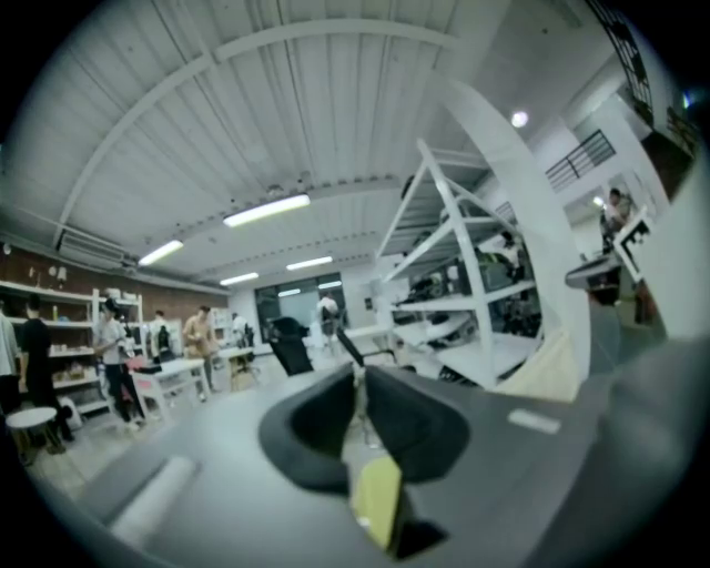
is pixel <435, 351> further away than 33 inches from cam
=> yes
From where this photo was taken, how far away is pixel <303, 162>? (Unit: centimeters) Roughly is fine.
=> Roughly 168 centimeters.
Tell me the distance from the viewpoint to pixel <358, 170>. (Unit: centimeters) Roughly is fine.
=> 200 centimeters from the camera.
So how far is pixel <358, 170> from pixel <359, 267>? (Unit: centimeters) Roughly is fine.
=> 336 centimeters
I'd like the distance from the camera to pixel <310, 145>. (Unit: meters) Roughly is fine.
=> About 1.47 meters.
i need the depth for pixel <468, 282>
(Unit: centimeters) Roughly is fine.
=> About 97 centimeters from the camera.
